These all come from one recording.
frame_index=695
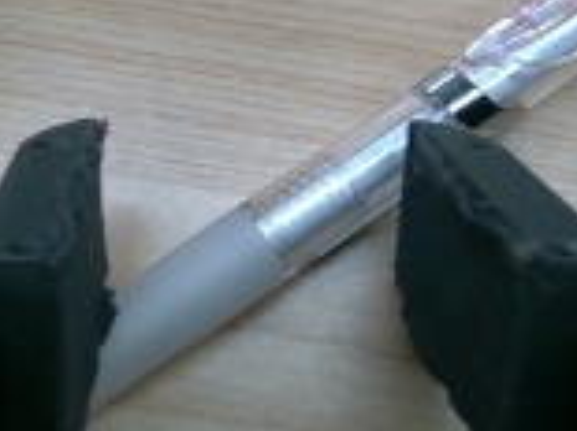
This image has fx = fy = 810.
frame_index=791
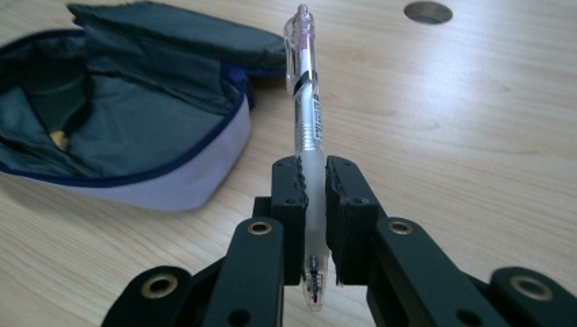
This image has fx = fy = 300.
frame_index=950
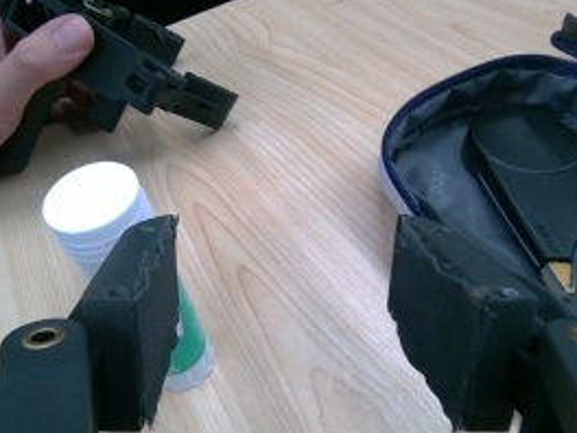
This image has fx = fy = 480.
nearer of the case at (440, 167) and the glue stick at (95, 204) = the glue stick
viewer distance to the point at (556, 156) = 215 millimetres
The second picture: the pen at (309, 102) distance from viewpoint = 111 millimetres
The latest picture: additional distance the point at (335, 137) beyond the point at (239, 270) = 57 millimetres
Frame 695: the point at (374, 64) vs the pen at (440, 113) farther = the point at (374, 64)
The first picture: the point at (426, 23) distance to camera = 129 millimetres
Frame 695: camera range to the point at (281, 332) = 112 millimetres
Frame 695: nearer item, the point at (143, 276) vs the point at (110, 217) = the point at (143, 276)
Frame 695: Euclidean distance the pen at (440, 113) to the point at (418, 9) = 37 millimetres
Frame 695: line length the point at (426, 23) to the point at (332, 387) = 58 millimetres
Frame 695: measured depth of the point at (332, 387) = 111 millimetres
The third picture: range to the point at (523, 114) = 234 millimetres
